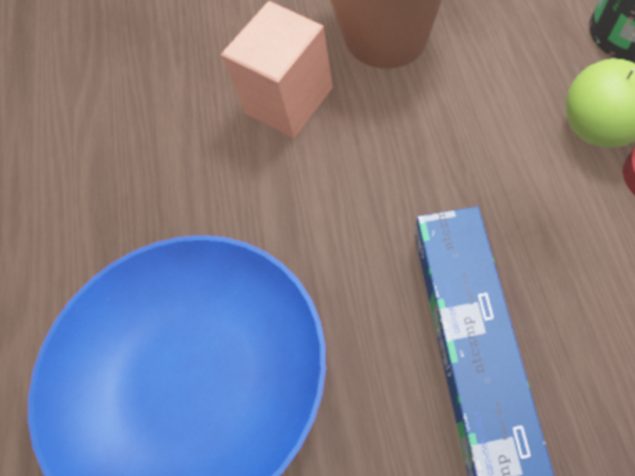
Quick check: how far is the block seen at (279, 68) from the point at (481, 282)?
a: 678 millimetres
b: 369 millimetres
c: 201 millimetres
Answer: c
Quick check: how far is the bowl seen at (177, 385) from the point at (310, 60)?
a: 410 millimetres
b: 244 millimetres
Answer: b
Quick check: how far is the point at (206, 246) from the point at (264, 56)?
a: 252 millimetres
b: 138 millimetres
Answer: b
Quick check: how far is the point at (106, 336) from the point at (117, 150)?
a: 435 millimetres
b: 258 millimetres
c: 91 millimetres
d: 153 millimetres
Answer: d
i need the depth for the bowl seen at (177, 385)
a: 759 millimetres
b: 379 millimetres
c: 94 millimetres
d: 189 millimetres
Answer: b
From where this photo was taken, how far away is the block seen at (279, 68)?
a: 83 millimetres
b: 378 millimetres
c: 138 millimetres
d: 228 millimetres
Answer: b
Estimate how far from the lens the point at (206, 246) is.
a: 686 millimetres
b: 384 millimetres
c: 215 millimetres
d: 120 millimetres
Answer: b
